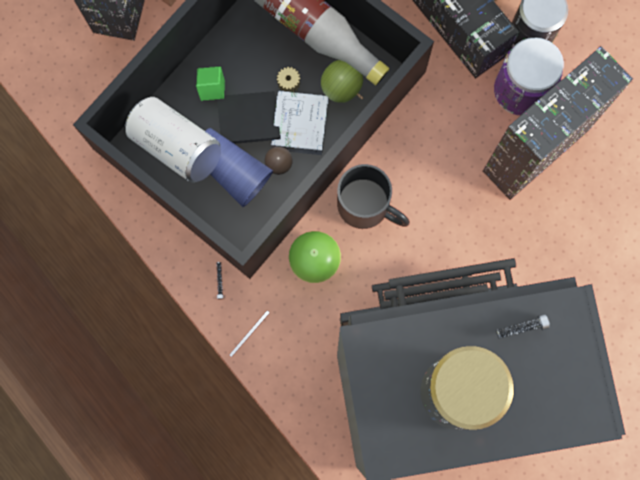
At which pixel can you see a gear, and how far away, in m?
[288, 80], 1.477 m

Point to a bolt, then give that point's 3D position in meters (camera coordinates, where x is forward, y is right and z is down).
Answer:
(524, 327), at (1.006, 0.205, 0.088)

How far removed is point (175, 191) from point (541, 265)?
533mm

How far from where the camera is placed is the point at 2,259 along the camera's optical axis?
180.5 cm

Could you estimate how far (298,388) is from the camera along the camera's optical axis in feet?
4.578

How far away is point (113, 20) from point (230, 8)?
0.178 m

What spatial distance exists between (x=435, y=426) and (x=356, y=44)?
602 mm

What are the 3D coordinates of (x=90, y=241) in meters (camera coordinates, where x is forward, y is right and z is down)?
(2.169, -0.495, 0.003)

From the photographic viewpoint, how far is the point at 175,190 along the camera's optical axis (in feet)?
4.748

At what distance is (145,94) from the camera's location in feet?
4.760

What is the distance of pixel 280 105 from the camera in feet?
4.724

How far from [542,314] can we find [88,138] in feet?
2.181

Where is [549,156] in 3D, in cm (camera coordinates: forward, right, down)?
(127.9, 29.2, -10.6)

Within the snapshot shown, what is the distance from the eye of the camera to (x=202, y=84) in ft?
4.696

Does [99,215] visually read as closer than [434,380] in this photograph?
No

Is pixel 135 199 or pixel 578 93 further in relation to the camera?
pixel 135 199

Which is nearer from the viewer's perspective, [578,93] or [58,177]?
[578,93]

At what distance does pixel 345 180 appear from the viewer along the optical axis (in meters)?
1.403

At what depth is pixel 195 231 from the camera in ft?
4.559
